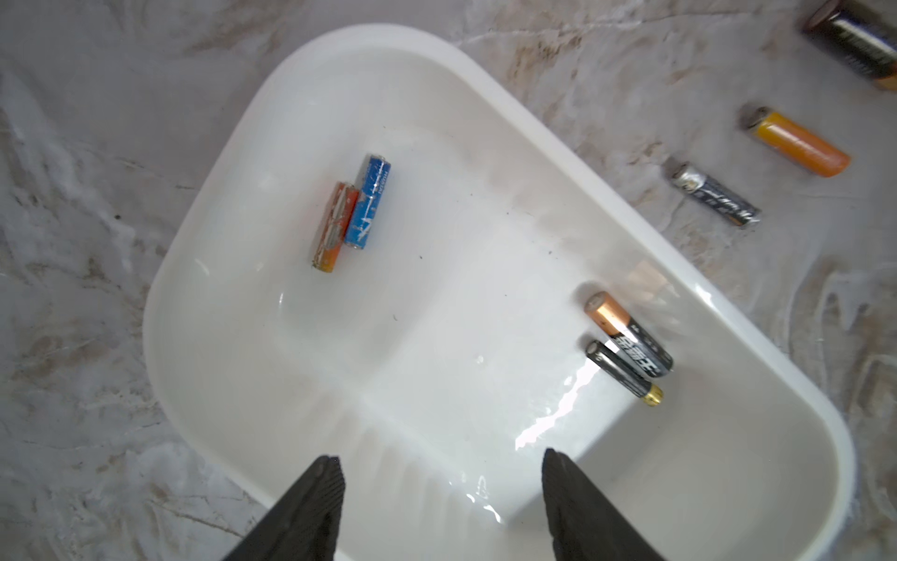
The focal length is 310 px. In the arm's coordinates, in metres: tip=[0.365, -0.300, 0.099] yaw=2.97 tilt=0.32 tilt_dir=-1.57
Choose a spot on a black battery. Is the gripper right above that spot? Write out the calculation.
Black battery: pixel (686, 178)
Where the gripper would land: (451, 365)
Error right in the image ≈ 0.108 m
Error up in the image ≈ 0.090 m
Image right, in the arm's axes = (cos(yaw), sin(yaw)) = (cos(2.97), sin(2.97)) = (-0.985, 0.171)
Image up, in the arm's axes = (-sin(yaw), cos(yaw)) = (-0.171, -0.985)
Move = error right * image right + error up * image up = 0.108 * (-0.985, 0.171) + 0.090 * (-0.171, -0.985) = (-0.122, -0.070) m
Target = tip + move = (0.365, -0.300) + (-0.122, -0.070) = (0.243, -0.370) m
Distance to move = sqrt((-0.122)^2 + (-0.070)^2) = 0.141 m
Lined up (within 0.02 m)? 0.141 >= 0.02, so no
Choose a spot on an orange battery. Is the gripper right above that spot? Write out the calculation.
Orange battery: pixel (344, 199)
Where the gripper would land: (451, 365)
Error right in the image ≈ -0.053 m
Error up in the image ≈ 0.082 m
Image right, in the arm's axes = (cos(yaw), sin(yaw)) = (cos(2.97), sin(2.97)) = (-0.985, 0.171)
Image up, in the arm's axes = (-sin(yaw), cos(yaw)) = (-0.171, -0.985)
Move = error right * image right + error up * image up = -0.053 * (-0.985, 0.171) + 0.082 * (-0.171, -0.985) = (0.038, -0.090) m
Target = tip + move = (0.365, -0.300) + (0.038, -0.090) = (0.403, -0.390) m
Distance to move = sqrt(0.038^2 + (-0.090)^2) = 0.098 m
Lined up (within 0.02 m)? 0.098 >= 0.02, so no
